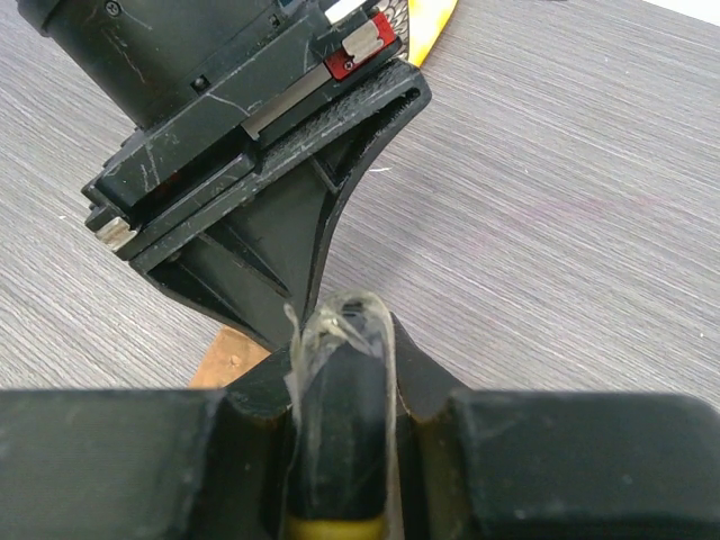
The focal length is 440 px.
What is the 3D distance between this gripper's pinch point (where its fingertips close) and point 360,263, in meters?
0.139

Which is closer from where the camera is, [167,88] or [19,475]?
[19,475]

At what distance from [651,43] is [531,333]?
12.64 inches

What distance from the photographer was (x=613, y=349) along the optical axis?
26.1 centimetres

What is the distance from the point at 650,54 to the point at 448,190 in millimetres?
250

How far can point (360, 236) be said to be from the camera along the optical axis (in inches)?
11.66

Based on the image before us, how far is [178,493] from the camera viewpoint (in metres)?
0.031

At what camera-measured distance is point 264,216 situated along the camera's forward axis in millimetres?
143

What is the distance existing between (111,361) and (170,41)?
20.8 centimetres

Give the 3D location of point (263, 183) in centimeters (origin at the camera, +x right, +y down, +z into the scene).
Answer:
(-2.7, -2.4, 12.2)

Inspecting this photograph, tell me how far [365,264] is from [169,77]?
18.8cm

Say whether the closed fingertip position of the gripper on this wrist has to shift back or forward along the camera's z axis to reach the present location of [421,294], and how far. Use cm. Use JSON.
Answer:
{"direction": "forward", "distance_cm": 12.8}

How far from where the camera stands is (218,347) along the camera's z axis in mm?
185

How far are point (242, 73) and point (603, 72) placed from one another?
382 millimetres

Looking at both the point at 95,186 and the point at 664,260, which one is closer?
the point at 95,186

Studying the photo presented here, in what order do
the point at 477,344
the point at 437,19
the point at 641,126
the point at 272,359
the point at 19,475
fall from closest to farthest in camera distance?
the point at 19,475 < the point at 272,359 < the point at 477,344 < the point at 641,126 < the point at 437,19

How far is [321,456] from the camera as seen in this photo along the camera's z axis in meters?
0.062

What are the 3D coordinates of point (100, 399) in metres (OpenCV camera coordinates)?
(-0.020, 0.010, 0.033)

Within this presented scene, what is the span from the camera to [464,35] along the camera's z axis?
1.306ft

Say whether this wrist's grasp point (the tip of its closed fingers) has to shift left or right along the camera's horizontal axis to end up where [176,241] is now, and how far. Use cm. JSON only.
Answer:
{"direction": "left", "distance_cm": 5.1}

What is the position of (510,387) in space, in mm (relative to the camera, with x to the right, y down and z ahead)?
(85, 67, 250)

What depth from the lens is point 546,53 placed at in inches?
15.29

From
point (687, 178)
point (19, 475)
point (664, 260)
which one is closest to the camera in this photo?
point (19, 475)

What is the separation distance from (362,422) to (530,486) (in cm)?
3.9

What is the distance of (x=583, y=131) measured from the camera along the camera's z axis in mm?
345

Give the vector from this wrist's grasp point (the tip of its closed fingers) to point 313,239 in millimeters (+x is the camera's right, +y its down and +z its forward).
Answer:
(-14, -28, 2)

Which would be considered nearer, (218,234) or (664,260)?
(218,234)
